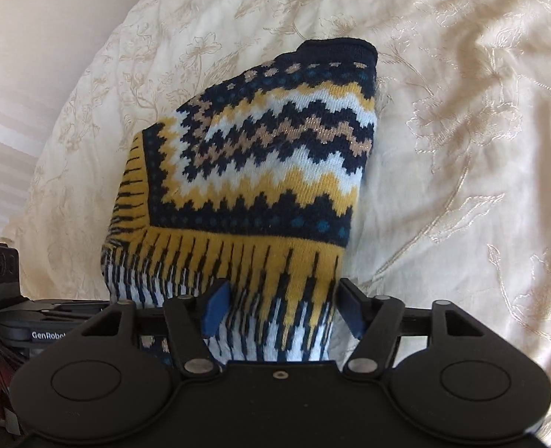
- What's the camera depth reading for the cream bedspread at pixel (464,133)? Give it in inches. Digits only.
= 5.8
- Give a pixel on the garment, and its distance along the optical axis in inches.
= (264,156), 6.9 in
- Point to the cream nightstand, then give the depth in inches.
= Not visible
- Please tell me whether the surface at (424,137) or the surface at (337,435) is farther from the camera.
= surface at (424,137)
